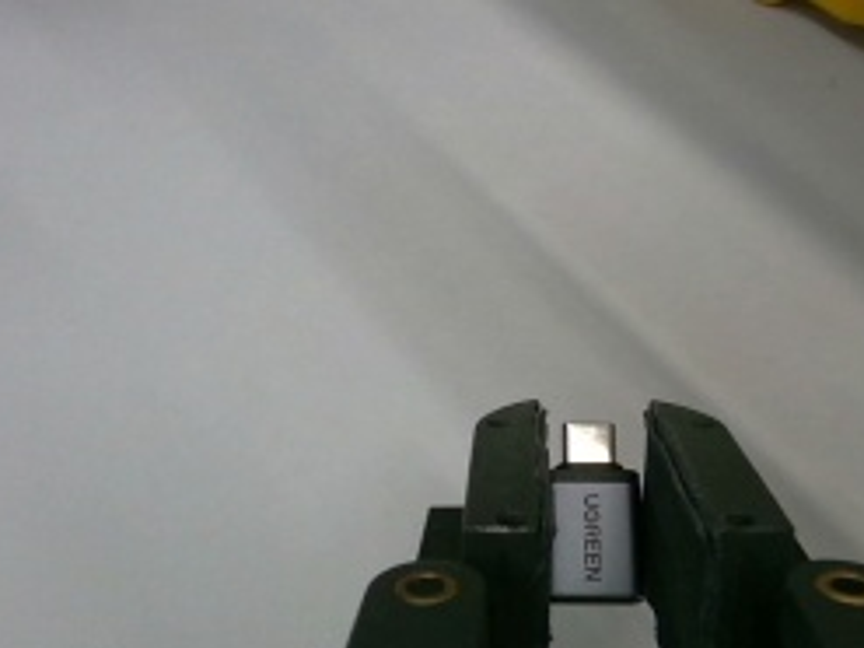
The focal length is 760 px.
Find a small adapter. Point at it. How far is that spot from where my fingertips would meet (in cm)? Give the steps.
Where the fingertips would meet: pixel (590, 464), depth ≈ 11.2 cm
Small adapter: pixel (596, 488), depth ≈ 8.9 cm
Forward = object depth - fingertip depth = 8.9 - 11.2 = -2.3 cm
Right of the fingertips ≈ -0.1 cm
Down from the fingertips ≈ 0.1 cm
Total distance = √(forward² + right² + down²) = √((-2.3)² + (-0.1)² + 0.1²) = 2.3 cm
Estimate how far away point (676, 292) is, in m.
0.161
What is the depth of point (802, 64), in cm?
19.3
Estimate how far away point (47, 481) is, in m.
0.142
